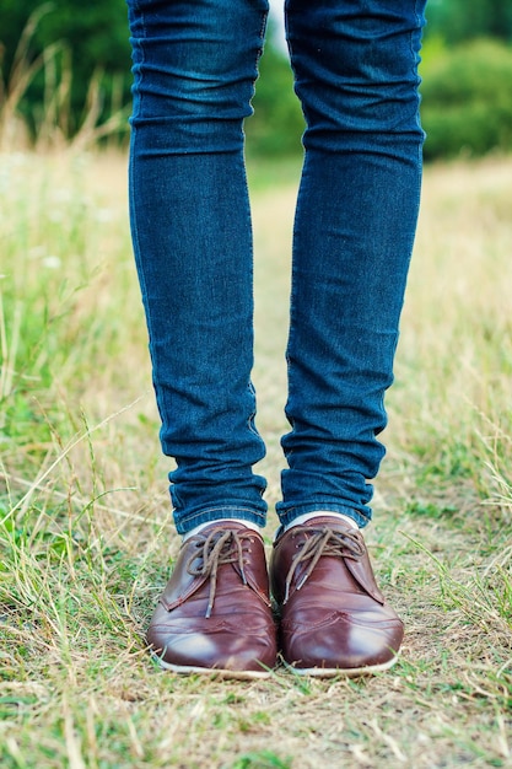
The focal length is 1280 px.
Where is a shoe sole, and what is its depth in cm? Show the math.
Position in the image: (210, 671)
Endpoints: (154, 660), (269, 677)
Apparent size = √((269 − 154)² + (677 − 660)²) = 116 px
True size ≈ 9.6 cm
Distance from the camera = focal length × true size ÷ apparent size = 1280 × 9.6 ÷ 116 = 105.9 cm
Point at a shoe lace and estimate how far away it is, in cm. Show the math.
Position in the image: (217, 558)
Endpoints: (205, 616), (232, 531)
Apparent size = √((232 − 205)² + (616 − 531)²) = 89 px
True size ≈ 7.8 cm
Distance from the camera = focal length × true size ÷ apparent size = 1280 × 7.8 ÷ 89 = 112.2 cm
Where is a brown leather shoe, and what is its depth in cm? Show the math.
Position in the image: (332, 602)
Endpoints: (302, 526), (359, 675)
Apparent size = √((359 − 302)² + (675 − 526)²) = 160 px
True size ≈ 13.8 cm
Distance from the camera = focal length × true size ÷ apparent size = 1280 × 13.8 ÷ 160 = 110.4 cm
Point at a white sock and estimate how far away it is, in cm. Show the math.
Position in the image: (220, 521)
Endpoints: (183, 534), (257, 523)
Apparent size = √((257 − 183)² + (534 − 523)²) = 75 px
True size ≈ 6.7 cm
Distance from the camera = focal length × true size ÷ apparent size = 1280 × 6.7 ÷ 75 = 114.3 cm
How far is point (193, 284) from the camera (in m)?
1.108
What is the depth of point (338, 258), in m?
1.141
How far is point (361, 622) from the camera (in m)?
1.090
